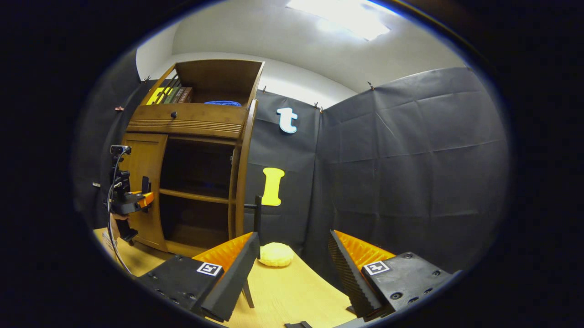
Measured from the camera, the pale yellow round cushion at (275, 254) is 21.4 inches away.
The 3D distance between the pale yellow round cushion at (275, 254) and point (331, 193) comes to 24.9 inches.
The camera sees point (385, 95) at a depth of 28.3 inches.
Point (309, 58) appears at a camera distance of 74.5 inches.
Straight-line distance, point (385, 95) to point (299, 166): 36.2 inches.
